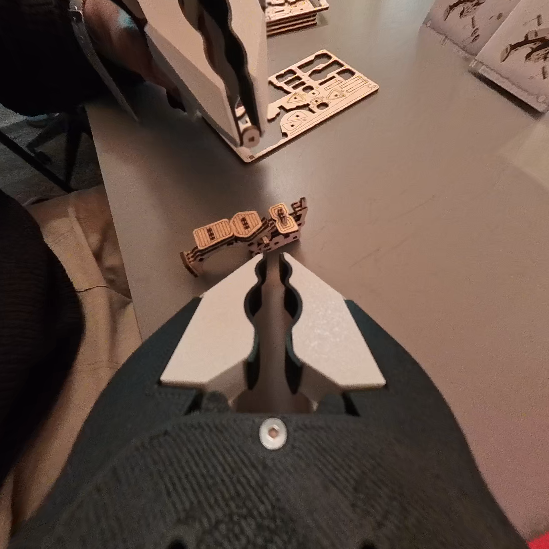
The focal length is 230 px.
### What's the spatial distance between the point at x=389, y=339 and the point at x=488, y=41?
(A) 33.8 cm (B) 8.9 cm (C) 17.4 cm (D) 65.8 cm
A

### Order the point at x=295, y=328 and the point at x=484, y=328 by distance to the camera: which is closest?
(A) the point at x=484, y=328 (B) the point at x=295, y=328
B

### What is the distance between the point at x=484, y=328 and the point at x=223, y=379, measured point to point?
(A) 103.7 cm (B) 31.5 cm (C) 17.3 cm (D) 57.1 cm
C

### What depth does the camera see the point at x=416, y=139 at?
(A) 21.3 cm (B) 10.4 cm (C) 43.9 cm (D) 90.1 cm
A

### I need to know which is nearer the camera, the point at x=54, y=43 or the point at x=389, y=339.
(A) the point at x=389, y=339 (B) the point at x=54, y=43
A

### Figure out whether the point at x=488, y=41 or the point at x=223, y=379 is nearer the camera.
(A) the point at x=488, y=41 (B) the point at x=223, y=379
B

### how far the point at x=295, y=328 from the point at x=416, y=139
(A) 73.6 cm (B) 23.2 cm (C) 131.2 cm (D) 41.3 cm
B

